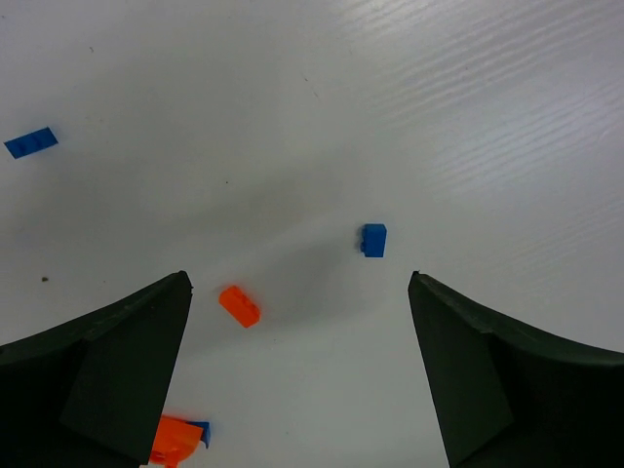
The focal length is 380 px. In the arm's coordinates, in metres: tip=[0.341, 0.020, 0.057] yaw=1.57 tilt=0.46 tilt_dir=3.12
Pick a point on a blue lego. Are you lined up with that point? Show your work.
Blue lego: pixel (42, 138)
Going straight down, the gripper lands at: (300, 230)
Error right in the picture ≈ -0.112 m
Error up in the picture ≈ 0.049 m
Picture right, in the arm's axes = (cos(yaw), sin(yaw)) = (cos(1.57), sin(1.57)) = (0.001, 1.000)
Picture up, in the arm's axes = (-sin(yaw), cos(yaw)) = (-1.000, 0.001)
Move = error right * picture right + error up * picture up = -0.112 * (0.001, 1.000) + 0.049 * (-1.000, 0.001) = (-0.049, -0.112) m
New position = tip + move = (0.341, 0.020) + (-0.049, -0.112) = (0.292, -0.092) m
Length of the move = sqrt((-0.049)^2 + (-0.112)^2) = 0.122 m
Lined up (within 0.02 m)? 0.122 >= 0.02, so no
